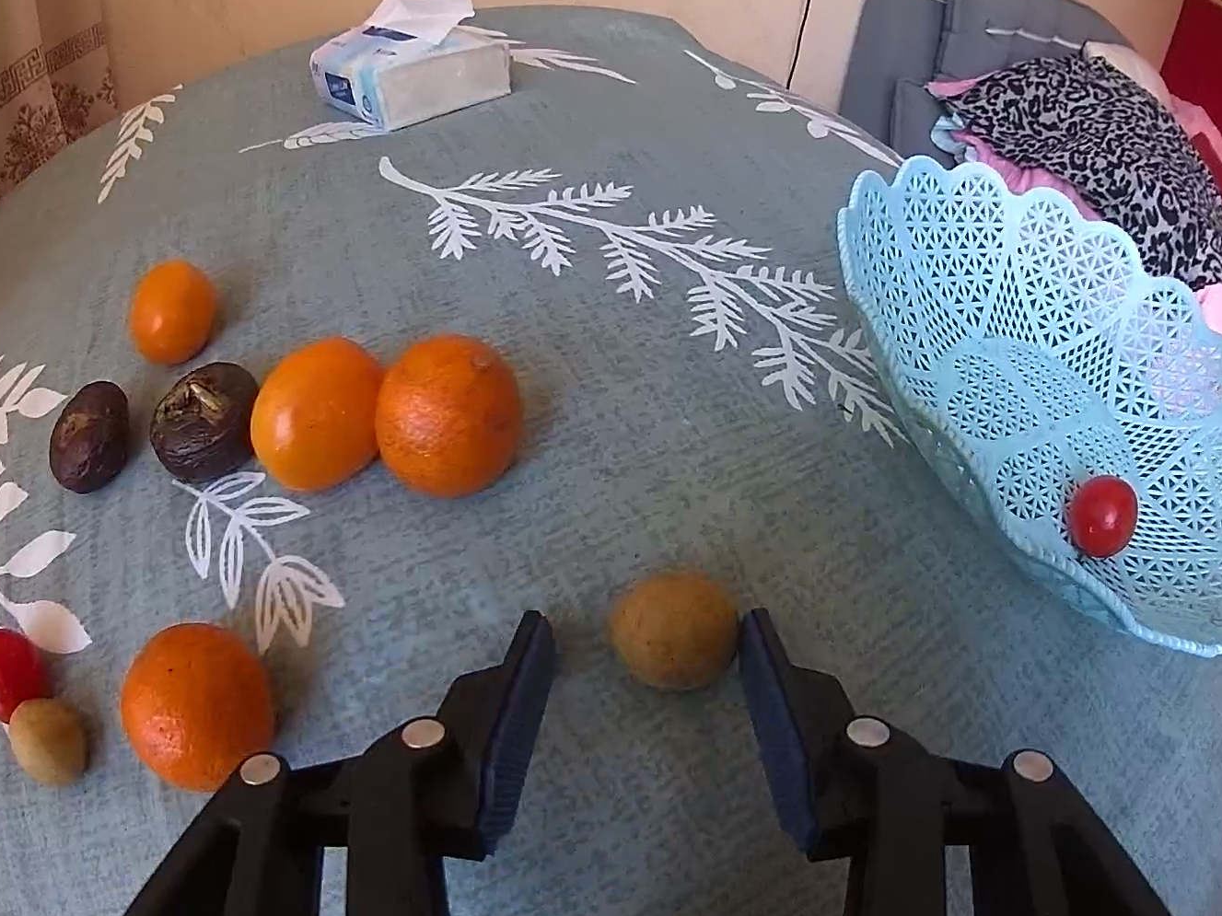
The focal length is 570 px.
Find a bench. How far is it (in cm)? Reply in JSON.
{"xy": [651, 388], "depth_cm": 17.1}
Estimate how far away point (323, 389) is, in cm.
12.3
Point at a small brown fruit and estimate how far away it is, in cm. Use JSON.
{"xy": [673, 629], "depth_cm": 11.1}
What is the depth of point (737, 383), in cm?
17.9
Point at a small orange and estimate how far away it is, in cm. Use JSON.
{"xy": [172, 310], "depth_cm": 14.1}
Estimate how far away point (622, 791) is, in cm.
10.7
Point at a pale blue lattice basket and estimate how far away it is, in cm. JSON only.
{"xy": [1019, 353], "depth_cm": 20.4}
